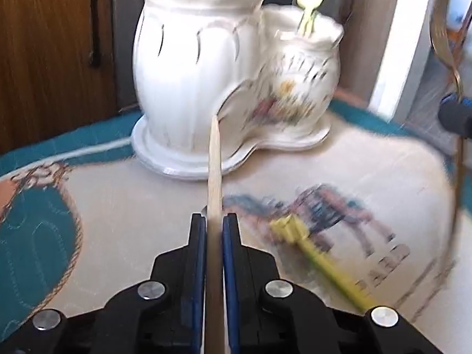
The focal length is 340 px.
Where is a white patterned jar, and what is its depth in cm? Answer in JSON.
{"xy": [198, 36], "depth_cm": 19.0}
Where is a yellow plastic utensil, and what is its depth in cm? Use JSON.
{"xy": [289, 228], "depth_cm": 23.1}
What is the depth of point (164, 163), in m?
0.250
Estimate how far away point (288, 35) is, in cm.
23.3
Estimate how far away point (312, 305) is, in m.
0.070
